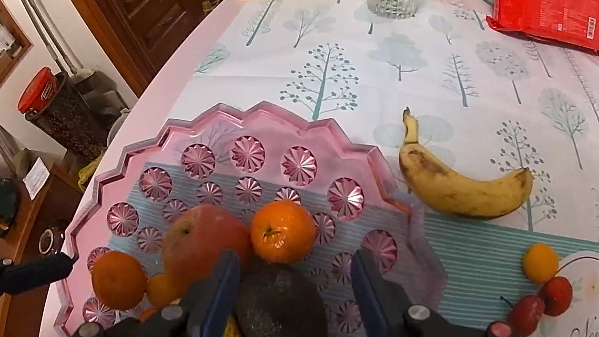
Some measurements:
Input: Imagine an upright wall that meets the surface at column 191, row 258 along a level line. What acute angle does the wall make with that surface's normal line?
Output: 15°.
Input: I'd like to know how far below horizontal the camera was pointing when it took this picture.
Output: 59°.
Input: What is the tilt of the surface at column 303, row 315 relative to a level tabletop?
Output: 27°.
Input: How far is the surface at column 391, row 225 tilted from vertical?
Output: 38°.
